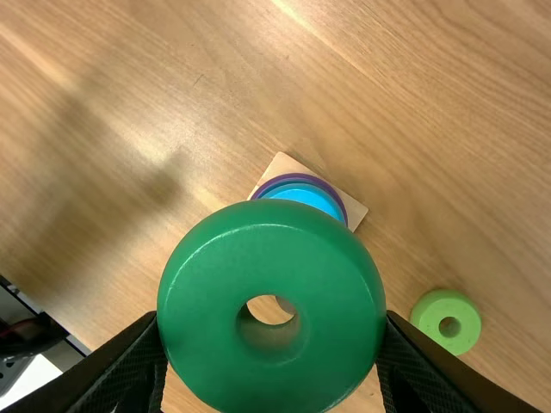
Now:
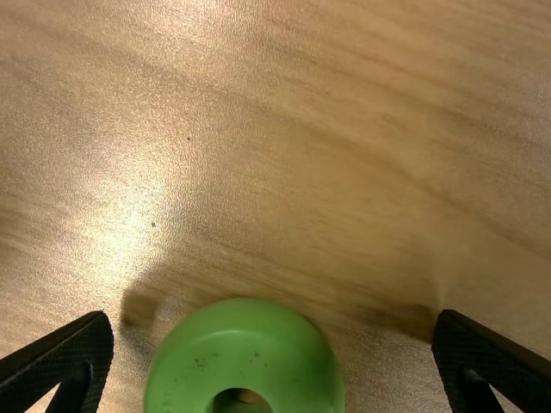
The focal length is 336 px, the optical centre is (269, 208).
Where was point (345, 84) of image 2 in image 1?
[511, 235]
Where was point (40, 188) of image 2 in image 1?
[395, 229]
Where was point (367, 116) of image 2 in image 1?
[513, 248]
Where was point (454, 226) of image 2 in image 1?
[527, 292]
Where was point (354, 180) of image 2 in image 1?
[501, 266]
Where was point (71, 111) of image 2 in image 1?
[418, 209]
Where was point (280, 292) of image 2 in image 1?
[462, 293]
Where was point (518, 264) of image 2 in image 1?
[544, 312]
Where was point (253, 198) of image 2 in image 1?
[466, 259]
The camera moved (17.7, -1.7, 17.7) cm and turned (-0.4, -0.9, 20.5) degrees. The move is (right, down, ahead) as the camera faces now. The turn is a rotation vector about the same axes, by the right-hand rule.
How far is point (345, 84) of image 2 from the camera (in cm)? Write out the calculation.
Match in image 1: (511, 235)
Lens distortion: small
Without the rotation = (511, 235) rotated by (0.4, 0.9, -20.5) degrees = (513, 145)
Disparity in x = 513 − 345 = 168 px
Pixels from centre = 513 − 269 = 244 px
Depth = (focal length × move right − pixels from centre × move ahead) / disparity = (336 × 17.7 − 244 × 17.7) / 168 = (5947.2 − 4318.8) / 168 = 1628.4 / 168 = 9.7 cm
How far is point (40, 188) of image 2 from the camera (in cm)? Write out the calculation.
Match in image 1: (395, 229)
Lens distortion: small
Without the rotation = (395, 229) rotated by (0.4, 0.9, -20.5) degrees = (400, 180)
Disparity in x = 400 − 40 = 360 px
Pixels from centre = 400 − 269 = 131 px
Depth = (focal length × move right − pixels from centre × move ahead) / disparity = (336 × 17.7 − 131 × 17.7) / 360 = (5947.2 − 2318.7) / 360 = 3628.5 / 360 = 10.1 cm
